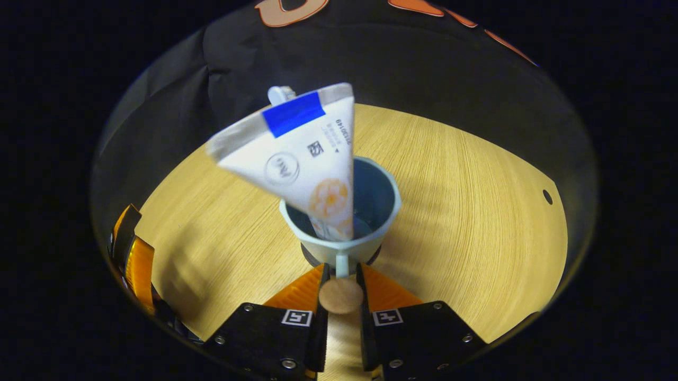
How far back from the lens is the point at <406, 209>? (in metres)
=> 0.209 metres.
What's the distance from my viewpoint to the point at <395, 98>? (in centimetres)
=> 35.1 centimetres.
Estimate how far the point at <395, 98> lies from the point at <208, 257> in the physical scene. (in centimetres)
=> 52.9 centimetres.
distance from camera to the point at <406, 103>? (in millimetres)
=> 351 millimetres.
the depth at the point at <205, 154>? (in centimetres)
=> 34.2 centimetres.
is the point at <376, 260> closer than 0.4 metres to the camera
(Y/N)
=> Y.
